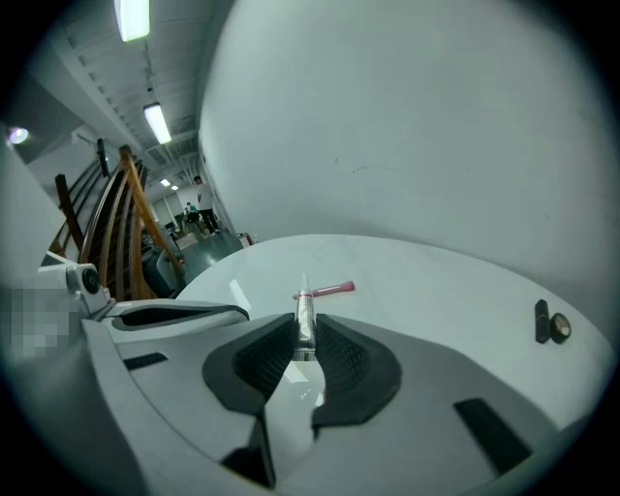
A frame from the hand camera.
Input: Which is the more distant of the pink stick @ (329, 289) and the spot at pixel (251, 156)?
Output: the spot at pixel (251, 156)
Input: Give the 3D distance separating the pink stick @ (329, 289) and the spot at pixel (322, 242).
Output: 7 in
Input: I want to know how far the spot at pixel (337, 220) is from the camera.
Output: 20 in
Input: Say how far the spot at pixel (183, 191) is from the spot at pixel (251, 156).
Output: 147 in
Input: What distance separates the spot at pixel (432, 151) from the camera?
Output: 8 in
